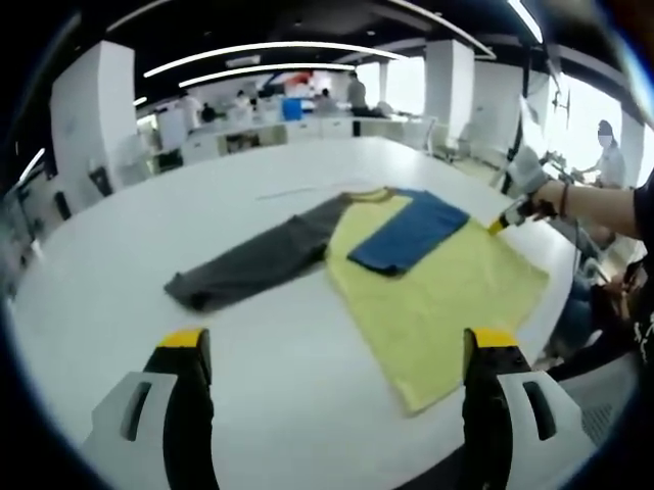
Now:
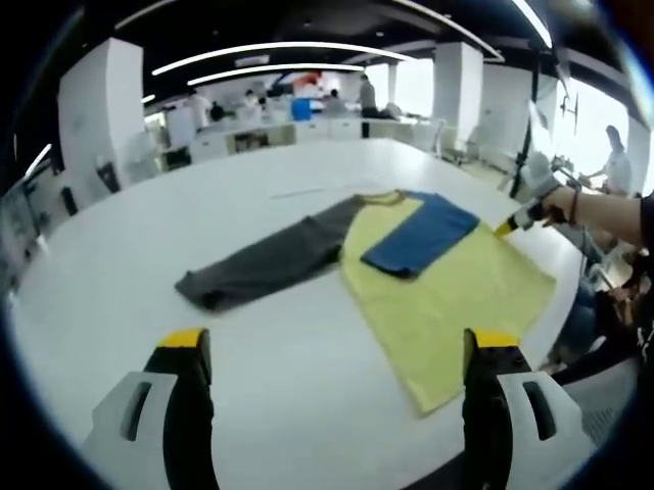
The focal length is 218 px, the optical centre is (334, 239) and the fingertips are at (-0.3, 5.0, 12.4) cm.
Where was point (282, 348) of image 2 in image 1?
[269, 348]
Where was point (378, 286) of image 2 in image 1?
[365, 284]
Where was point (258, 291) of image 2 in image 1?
[245, 291]
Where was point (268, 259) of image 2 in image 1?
[255, 259]
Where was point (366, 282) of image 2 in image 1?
[353, 280]
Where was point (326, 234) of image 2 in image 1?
[313, 233]
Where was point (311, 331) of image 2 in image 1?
[297, 330]
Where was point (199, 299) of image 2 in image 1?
[188, 300]
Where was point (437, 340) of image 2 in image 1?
[426, 338]
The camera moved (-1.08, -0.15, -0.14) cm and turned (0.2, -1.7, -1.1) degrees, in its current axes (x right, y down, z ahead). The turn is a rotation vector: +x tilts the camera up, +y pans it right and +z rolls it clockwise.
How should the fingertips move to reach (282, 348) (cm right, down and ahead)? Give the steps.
Same point in image 1: (269, 348)
Lens distortion: too large to triangulate
Depth ≈ 21.0 cm
Right of the camera ≈ -5.7 cm
Down from the camera ≈ 11.8 cm
Offset = (right, down, depth) - fingertips = (-5.7, 11.8, 21.0) - (-0.3, 5.0, 12.4) = (-5.4, 6.8, 8.6) cm
Would the fingertips close on that exact spot? no
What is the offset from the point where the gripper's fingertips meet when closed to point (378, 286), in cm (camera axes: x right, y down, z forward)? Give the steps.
Same point in image 1: (365, 284)
Lens distortion: small
Corrected for the turn = (365, 284) rotated by (-0.2, 1.7, 1.1) degrees = (371, 286)
Disparity in x = 371 - 378 = -7 px, too small to triangulate
Depth ≈ 28.4 cm
Right of the camera ≈ 5.9 cm
Down from the camera ≈ 6.3 cm
Offset = (right, down, depth) - fingertips = (5.9, 6.3, 28.4) - (-0.3, 5.0, 12.4) = (6.2, 1.3, 16.0) cm
Would the fingertips close on that exact spot? no
